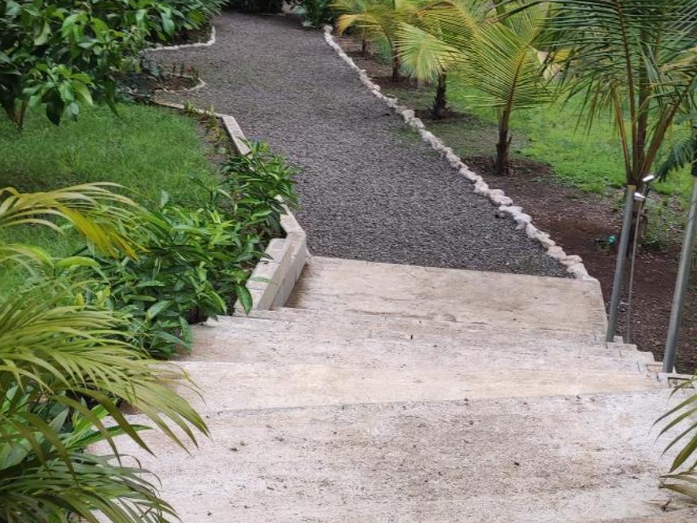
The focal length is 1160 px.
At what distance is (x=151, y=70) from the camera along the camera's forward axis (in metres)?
11.8

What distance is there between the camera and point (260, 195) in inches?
285

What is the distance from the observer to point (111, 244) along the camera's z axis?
2553 millimetres

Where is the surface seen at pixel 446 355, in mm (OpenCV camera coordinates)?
(442, 425, 5218)

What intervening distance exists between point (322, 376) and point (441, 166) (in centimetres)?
598

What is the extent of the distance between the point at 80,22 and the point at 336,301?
2.35 m

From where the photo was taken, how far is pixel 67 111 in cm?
817

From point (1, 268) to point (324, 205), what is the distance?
472cm

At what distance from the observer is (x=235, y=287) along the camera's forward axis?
5.63 m

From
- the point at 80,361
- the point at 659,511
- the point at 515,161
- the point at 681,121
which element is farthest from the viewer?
the point at 515,161

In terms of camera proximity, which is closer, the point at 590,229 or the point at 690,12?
the point at 690,12

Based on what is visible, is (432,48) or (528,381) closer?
(528,381)

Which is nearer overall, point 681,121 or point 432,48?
point 681,121

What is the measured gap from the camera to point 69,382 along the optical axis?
2042 millimetres

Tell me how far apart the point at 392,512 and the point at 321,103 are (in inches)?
363

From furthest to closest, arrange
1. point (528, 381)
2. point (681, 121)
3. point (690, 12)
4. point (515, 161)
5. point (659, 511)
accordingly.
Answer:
point (515, 161) → point (681, 121) → point (690, 12) → point (528, 381) → point (659, 511)

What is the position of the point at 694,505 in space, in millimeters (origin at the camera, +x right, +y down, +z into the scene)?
(1025, 722, 3401)

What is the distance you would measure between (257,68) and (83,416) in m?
11.9

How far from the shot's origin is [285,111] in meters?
11.8

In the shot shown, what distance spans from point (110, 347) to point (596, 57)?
194 inches

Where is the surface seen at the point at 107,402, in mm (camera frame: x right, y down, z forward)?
(-416, 244, 2016)

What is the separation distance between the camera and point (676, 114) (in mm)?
7167

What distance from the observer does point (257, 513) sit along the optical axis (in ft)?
10.8
